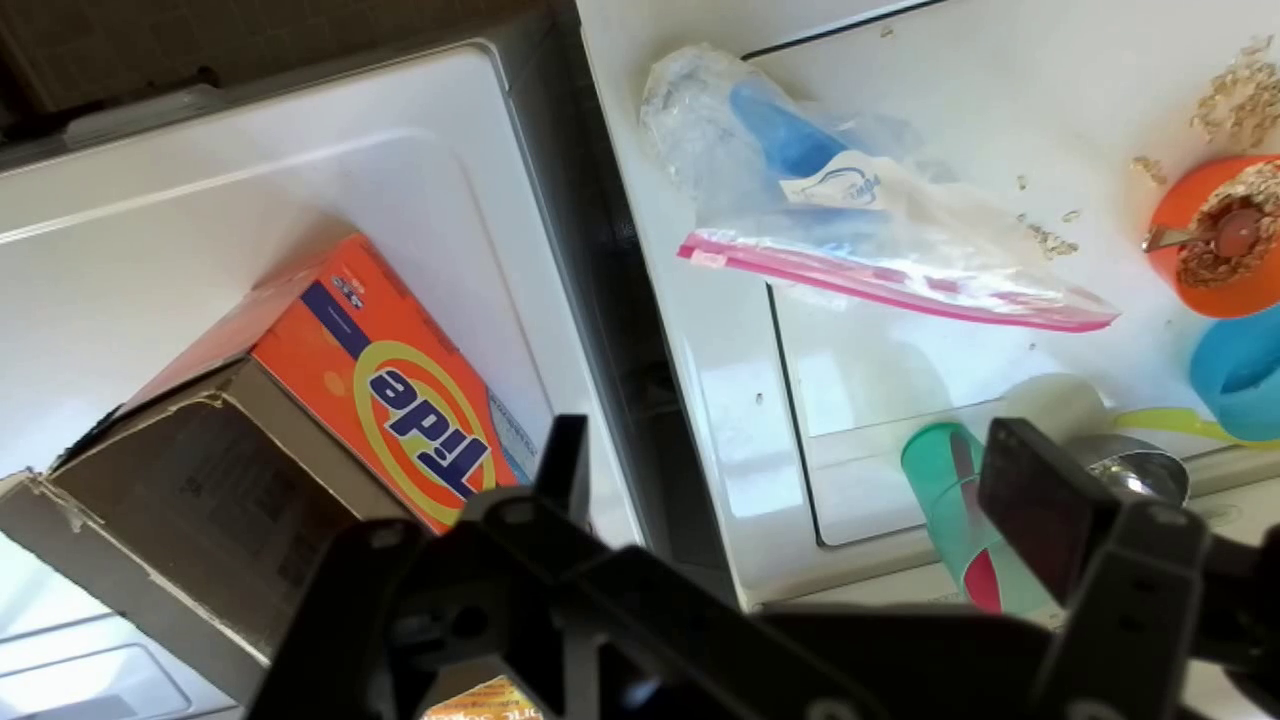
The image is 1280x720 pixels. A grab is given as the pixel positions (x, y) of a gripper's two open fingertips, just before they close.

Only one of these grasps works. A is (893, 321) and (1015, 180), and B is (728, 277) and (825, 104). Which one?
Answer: A

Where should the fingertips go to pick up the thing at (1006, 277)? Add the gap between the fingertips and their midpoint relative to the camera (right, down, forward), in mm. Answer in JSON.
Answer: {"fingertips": [[879, 311], [951, 164]], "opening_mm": 79, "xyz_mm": [134, -61, 366]}

